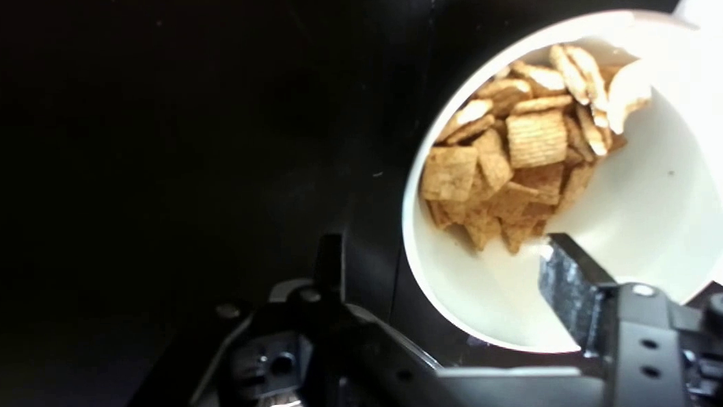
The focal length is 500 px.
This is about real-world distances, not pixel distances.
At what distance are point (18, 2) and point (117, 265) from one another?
0.369 feet

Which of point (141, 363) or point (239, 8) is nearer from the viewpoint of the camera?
point (239, 8)

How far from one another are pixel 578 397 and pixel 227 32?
0.164m

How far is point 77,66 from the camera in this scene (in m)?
0.189

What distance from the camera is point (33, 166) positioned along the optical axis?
20.5cm

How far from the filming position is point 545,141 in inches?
6.73

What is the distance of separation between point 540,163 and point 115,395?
0.237 meters

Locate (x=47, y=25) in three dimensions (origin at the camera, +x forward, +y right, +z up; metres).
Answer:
(0.182, -0.115, 0.065)

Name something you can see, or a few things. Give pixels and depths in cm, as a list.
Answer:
- cream-white bowl (672, 183): 18.2 cm

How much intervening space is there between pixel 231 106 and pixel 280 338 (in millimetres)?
115

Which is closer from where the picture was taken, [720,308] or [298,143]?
[720,308]

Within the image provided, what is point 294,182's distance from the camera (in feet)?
0.704

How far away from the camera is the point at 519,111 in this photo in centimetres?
16.8

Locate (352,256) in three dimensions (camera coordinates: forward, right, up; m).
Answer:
(0.233, -0.004, -0.024)

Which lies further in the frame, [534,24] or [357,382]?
[534,24]

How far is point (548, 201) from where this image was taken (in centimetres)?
18.6

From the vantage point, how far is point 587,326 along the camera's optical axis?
13.6 cm

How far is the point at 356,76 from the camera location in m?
0.197
